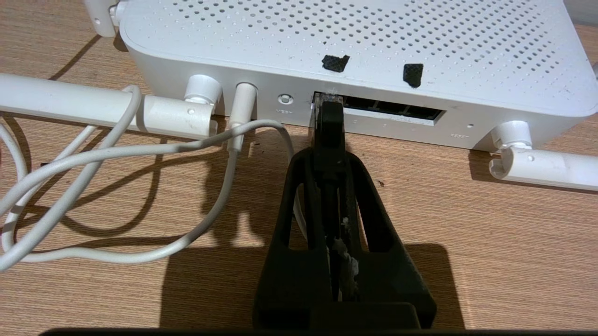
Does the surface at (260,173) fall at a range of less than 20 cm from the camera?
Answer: Yes
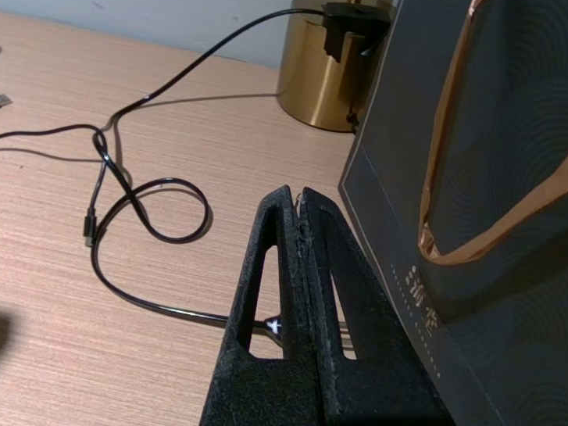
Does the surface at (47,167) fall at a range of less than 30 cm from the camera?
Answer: No
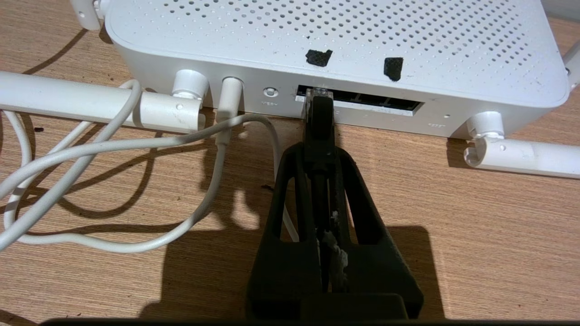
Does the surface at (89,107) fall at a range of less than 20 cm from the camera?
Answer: Yes
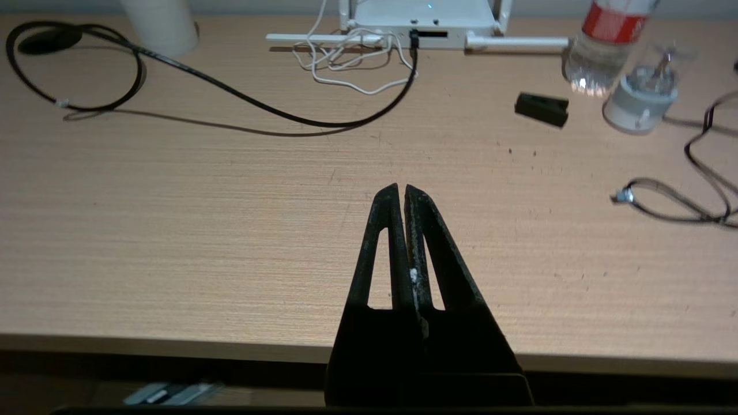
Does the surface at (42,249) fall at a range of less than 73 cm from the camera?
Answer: Yes
